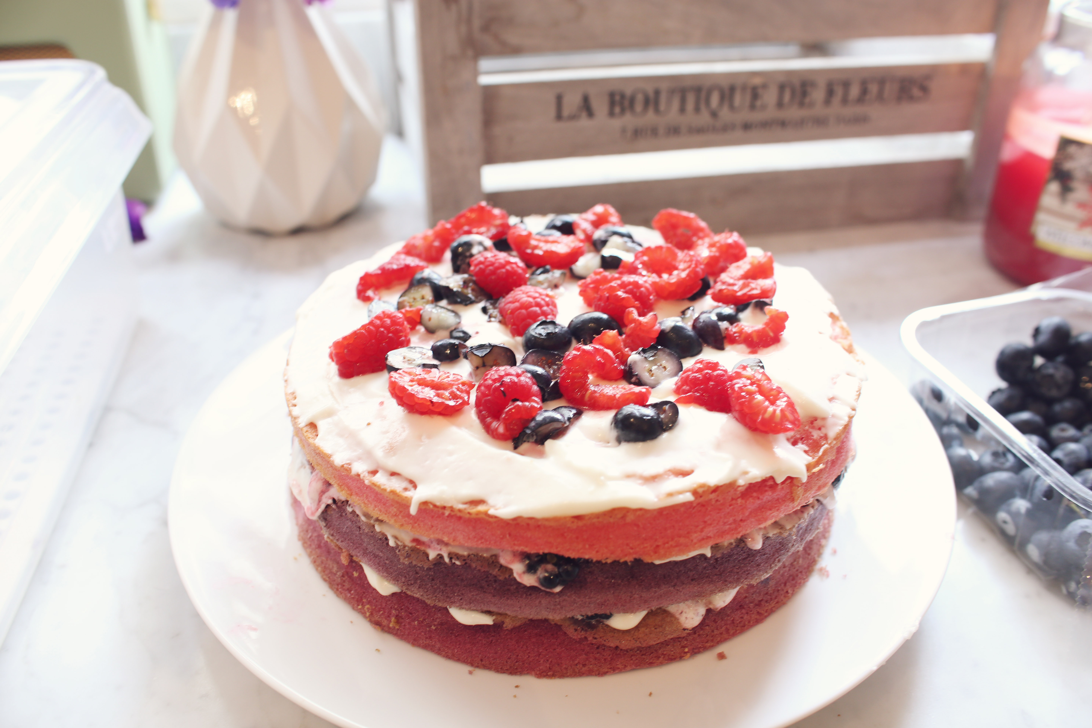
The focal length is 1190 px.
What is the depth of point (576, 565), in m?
0.40
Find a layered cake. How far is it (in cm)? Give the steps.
Position in the image: (569, 439)
Endpoints: (294, 448), (849, 426)
Apparent size = sqrt((849 - 294)^2 + (448 - 426)^2) = 555 px
Real size: about 19.5 cm
Distance = focal length * real size / apparent size = 1190 * 19.5 / 555 = 41.8 cm
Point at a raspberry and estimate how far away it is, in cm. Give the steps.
Position in the image: (429, 390)
Endpoints: (387, 384), (470, 395)
Apparent size = sqrt((470 - 387)^2 + (395 - 384)^2) = 84 px
Real size: about 2.9 cm
Distance = focal length * real size / apparent size = 1190 * 2.9 / 84 = 41.1 cm
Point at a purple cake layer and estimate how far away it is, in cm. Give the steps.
Position in the image: (577, 593)
Endpoints: (328, 536), (782, 562)
Apparent size = sqrt((782 - 328)^2 + (562 - 536)^2) = 455 px
Real size: about 15.6 cm
Distance = focal length * real size / apparent size = 1190 * 15.6 / 455 = 40.8 cm
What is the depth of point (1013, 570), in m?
0.48
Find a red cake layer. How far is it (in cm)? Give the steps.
Position in the image: (545, 634)
Endpoints: (327, 582), (772, 612)
Apparent size = sqrt((772 - 327)^2 + (612 - 582)^2) = 446 px
Real size: about 15.8 cm
Distance = focal length * real size / apparent size = 1190 * 15.8 / 446 = 42.2 cm
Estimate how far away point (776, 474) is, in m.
0.39
